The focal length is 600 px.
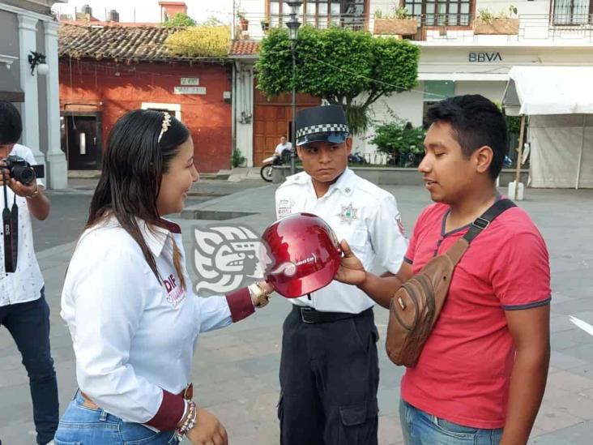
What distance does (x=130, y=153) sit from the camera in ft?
5.29

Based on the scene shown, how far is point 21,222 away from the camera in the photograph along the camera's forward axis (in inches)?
116

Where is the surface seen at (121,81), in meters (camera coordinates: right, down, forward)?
(-6.38, -5.15, 21.98)

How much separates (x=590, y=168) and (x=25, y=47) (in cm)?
1489

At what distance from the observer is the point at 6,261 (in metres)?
2.84

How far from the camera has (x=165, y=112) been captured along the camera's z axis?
1747mm

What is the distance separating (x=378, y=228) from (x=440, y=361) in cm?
94

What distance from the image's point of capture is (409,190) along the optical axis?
15.0m

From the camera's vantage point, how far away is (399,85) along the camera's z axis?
17.6m

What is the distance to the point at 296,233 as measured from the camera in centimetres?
179

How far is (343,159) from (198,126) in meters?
20.3

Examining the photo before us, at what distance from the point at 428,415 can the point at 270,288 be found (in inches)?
25.6

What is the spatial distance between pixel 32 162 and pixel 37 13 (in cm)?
1382

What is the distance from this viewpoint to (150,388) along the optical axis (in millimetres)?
1513

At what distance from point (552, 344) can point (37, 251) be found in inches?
258

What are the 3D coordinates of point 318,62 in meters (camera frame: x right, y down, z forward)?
(0.64, -4.64, 17.39)

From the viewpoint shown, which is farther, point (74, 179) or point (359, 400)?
point (74, 179)

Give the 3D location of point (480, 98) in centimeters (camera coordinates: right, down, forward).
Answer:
(54, -36, 176)

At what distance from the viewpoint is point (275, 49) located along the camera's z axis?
1711cm

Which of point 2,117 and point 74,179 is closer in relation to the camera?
point 2,117

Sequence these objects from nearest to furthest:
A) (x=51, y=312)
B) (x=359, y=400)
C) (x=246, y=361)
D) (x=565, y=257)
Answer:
(x=359, y=400), (x=246, y=361), (x=51, y=312), (x=565, y=257)

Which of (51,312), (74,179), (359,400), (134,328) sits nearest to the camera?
(134,328)

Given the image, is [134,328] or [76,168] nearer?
[134,328]
